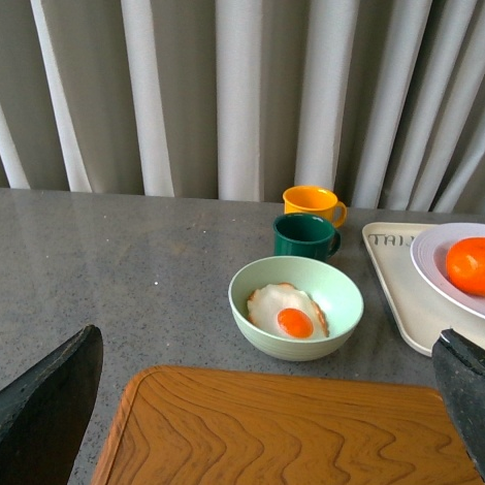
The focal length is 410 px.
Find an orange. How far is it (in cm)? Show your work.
Pixel: (481, 263)
Edges: (482, 237), (482, 295)
Span in pixels = 295 - 237 = 58 px
Actual span ≈ 6.9 cm
Distance = focal length · actual span / span in pixels = 410 · 6.9 / 58 = 48.8 cm
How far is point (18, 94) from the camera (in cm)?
64.4
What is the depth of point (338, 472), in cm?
29.7
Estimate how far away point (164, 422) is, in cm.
32.8
